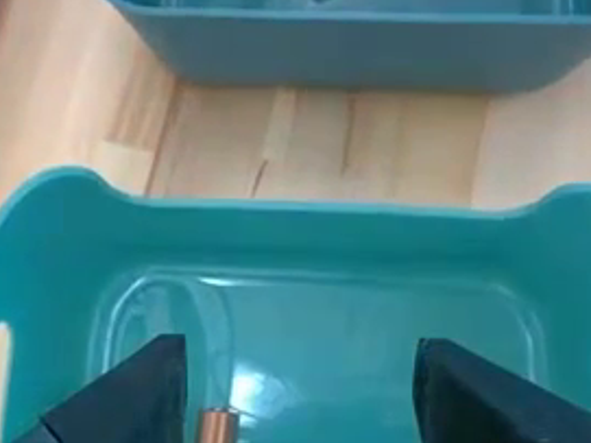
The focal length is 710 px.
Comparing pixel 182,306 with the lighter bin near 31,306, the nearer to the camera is the lighter bin near 31,306.
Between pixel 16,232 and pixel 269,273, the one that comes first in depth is pixel 16,232.
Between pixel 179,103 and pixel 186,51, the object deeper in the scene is pixel 179,103.
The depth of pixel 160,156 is 11.7 in.
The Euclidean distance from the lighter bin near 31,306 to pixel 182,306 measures 2.5 in.
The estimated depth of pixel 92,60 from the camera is 12.2 in.
